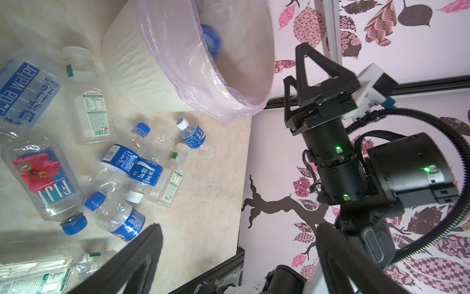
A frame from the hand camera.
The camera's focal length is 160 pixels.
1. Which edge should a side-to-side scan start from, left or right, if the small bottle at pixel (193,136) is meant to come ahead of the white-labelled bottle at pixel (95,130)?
Right.
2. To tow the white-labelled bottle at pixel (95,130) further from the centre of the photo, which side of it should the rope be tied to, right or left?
Left.
